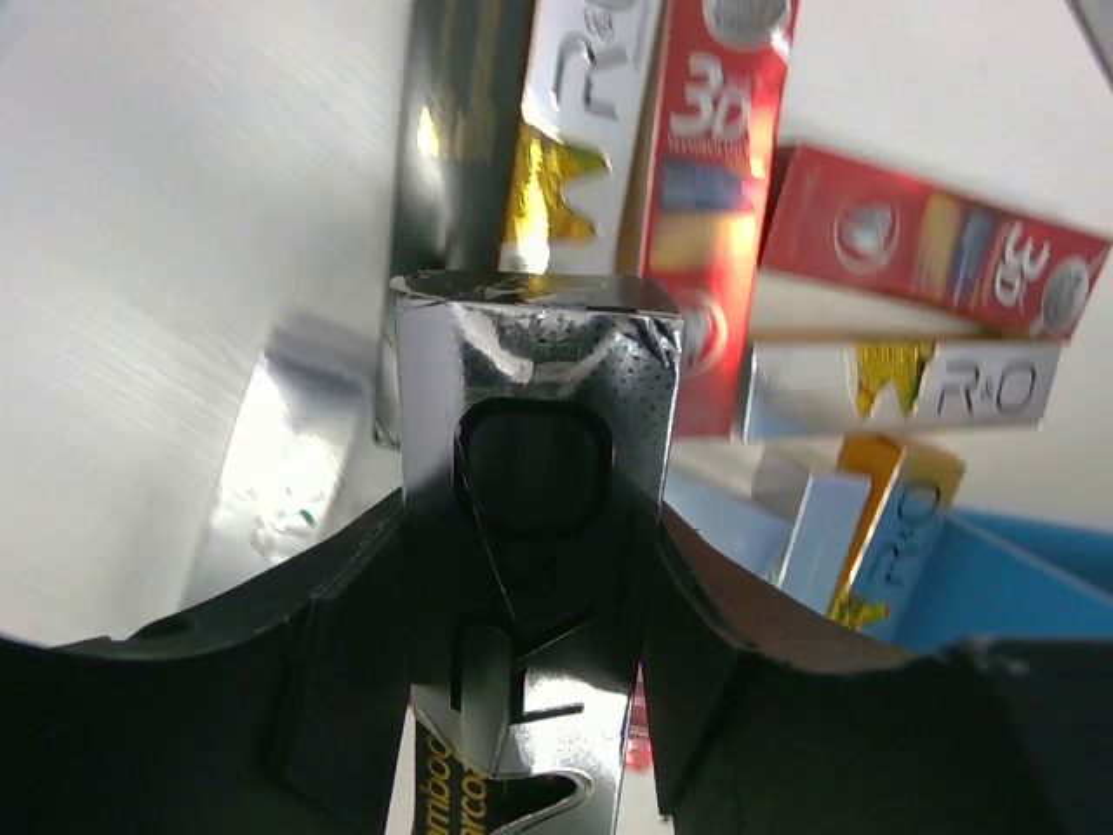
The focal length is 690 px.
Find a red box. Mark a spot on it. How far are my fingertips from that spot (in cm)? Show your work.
Where the fingertips would meet: at (530, 503), depth ≈ 14.9 cm
Red box: at (856, 225), depth ≈ 30.5 cm
Ahead = object depth − fingertip depth = 30.5 − 14.9 = 15.6 cm
Right of the fingertips ≈ 14.1 cm
Down from the fingertips ≈ -10.7 cm
Straight-line distance = √(ahead² + right² + down²) = √(15.6² + 14.1² + (-10.7)²) = 23.6 cm
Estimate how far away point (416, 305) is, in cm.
10.1
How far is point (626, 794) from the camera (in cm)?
42.2
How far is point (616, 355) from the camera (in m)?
0.101
